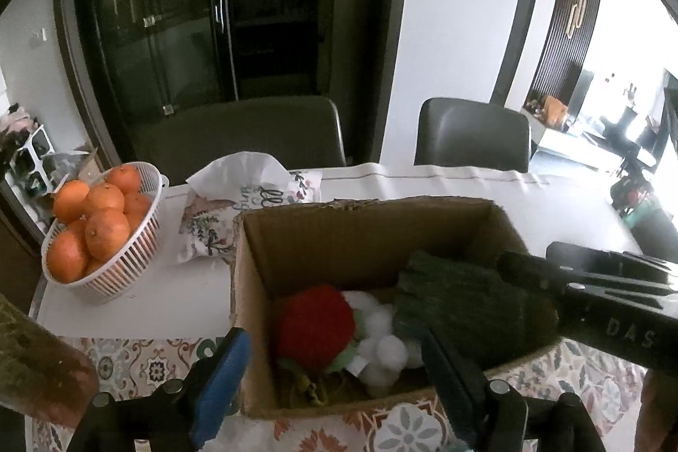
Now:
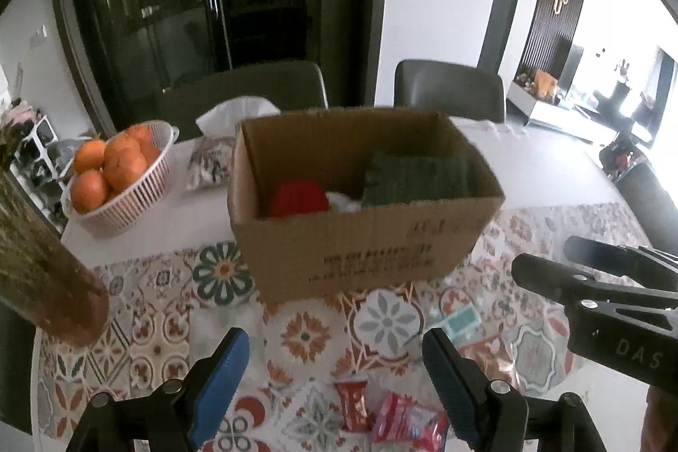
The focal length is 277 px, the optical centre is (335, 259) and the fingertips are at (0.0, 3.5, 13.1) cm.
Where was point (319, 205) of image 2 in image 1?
[343, 325]
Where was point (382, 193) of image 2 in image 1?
[419, 307]
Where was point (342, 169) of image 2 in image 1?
[368, 266]
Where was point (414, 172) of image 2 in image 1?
[460, 285]
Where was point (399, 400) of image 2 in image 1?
out of view
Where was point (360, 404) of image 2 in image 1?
out of view
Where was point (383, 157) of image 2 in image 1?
[423, 258]
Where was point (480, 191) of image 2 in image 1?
[539, 333]
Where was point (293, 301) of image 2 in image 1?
[308, 417]
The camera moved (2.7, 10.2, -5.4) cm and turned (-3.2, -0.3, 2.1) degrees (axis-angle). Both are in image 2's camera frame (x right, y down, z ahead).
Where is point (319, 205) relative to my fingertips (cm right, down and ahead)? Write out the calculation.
Match in image 1: (343, 325)
Lens distortion: small
Without the rotation = (343, 325) rotated by (3.2, 0.3, -2.1) degrees = (346, 309)
Shift in y = 309 - 205 = 104 px
Pixels from centre = 309 - 259 = 50 px
Depth = (focal length * move down - pixels from centre * move ahead) / shift = (277 * 10.2 - 50 * (-5.4)) / 104 = (2825.4 - (-270)) / 104 = 3095.4 / 104 = 29.8 cm
Right of the camera = (x - centre x) * depth / focal length = (319 - 335) * 29.8 / 277 = -1.7 cm
Down from the camera = (y - centre y) * depth / focal length = (205 - 259) * 29.8 / 277 = -5.8 cm
From the fingertips = (right, down, depth) - fingertips = (-1.7, -5.8, 29.8) - (0.0, 3.5, 13.1) = (-1.7, -9.3, 16.7) cm
Would closing now pinch that exact spot? no
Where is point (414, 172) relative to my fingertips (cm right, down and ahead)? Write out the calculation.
Match in image 1: (460, 285)
Lens distortion: too large to triangulate
Depth by eye ≈ 28.4 cm
Right of the camera ≈ 8.6 cm
Down from the camera ≈ -9.5 cm
From the fingertips = (right, down, depth) - fingertips = (8.6, -9.5, 28.4) - (0.0, 3.5, 13.1) = (8.6, -13.0, 15.3) cm
Would closing now pinch that exact spot? no
